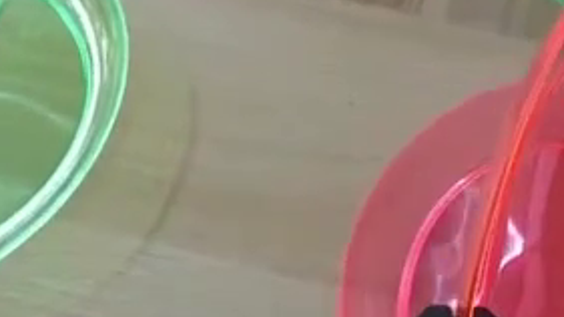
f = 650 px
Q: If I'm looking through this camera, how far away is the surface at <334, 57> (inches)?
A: 9.9 inches
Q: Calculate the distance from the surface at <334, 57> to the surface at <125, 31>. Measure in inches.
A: 3.1 inches
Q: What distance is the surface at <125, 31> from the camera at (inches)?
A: 10.3 inches
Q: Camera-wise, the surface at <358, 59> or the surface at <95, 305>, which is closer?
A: the surface at <95, 305>
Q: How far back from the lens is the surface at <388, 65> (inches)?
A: 9.7 inches
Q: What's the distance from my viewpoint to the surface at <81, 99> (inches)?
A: 10.0 inches
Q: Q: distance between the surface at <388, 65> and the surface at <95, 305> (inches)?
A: 5.2 inches
